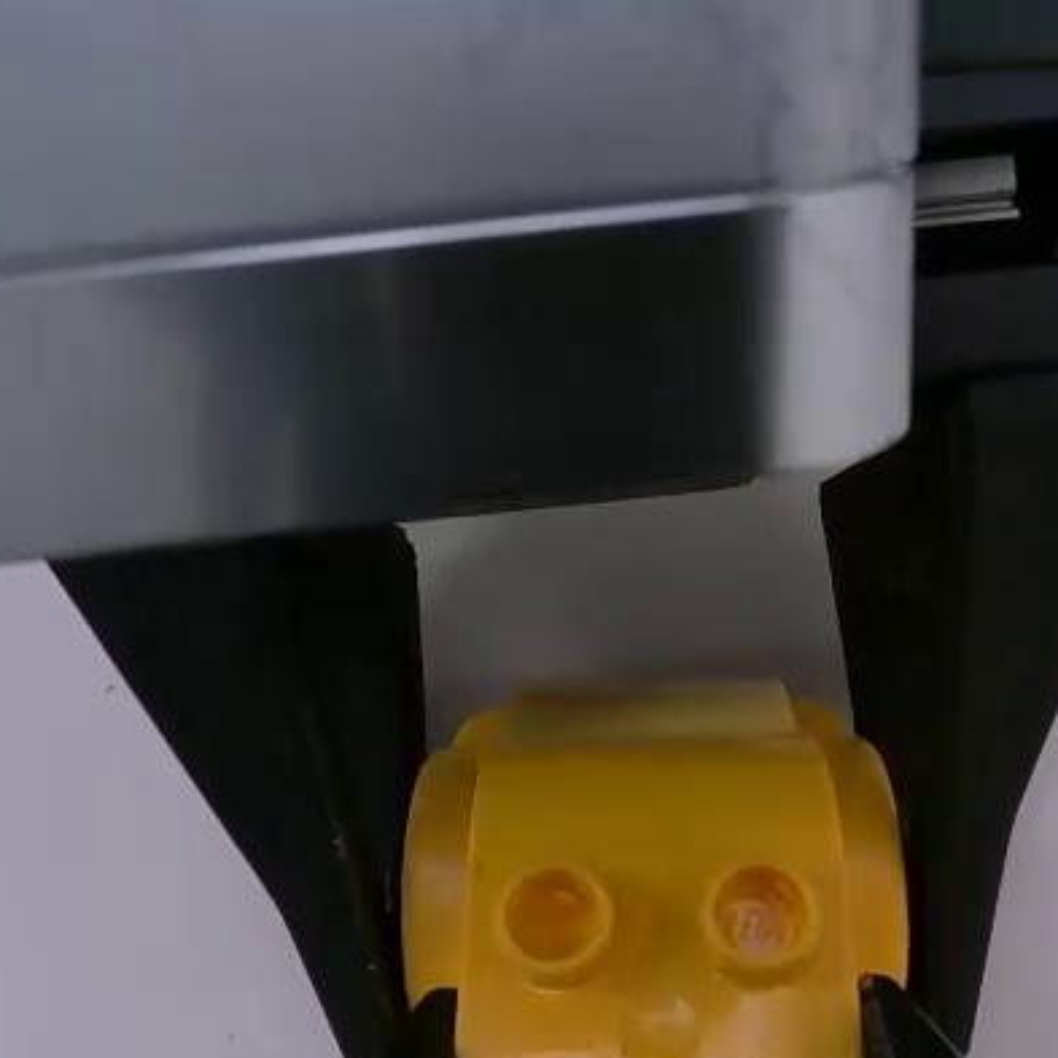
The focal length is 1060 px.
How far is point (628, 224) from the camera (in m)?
0.05
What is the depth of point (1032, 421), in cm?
8.5
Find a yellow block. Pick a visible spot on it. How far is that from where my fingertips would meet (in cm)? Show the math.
Where the fingertips would meet: pixel (662, 1045), depth: about 9.5 cm
Yellow block: pixel (655, 876), depth: about 8.8 cm
Ahead = object depth - fingertip depth = 8.8 - 9.5 = -0.7 cm
Right of the fingertips: about -0.1 cm
Down from the fingertips: about -1.7 cm
Distance = sqrt(ahead^2 + right^2 + down^2) = sqrt((-0.7)^2 + (-0.1)^2 + (-1.7)^2) = 1.8 cm
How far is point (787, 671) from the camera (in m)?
0.16
